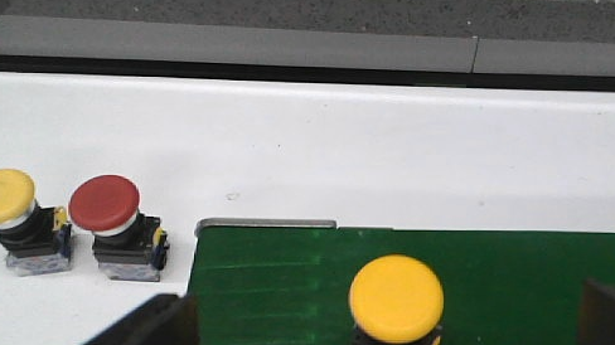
Which direction, right or left as seen in the image, should the red button at (103, 203) be nudged to get it closer to the yellow button at (395, 291)? Return JSON.
Answer:
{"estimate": "right"}
Suppose a toss meant for the red button at (103, 203) hit the yellow button at (395, 291) instead. Did it go wide to the right or left of the target, as seen by the camera? Return JSON.
Answer:
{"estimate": "right"}
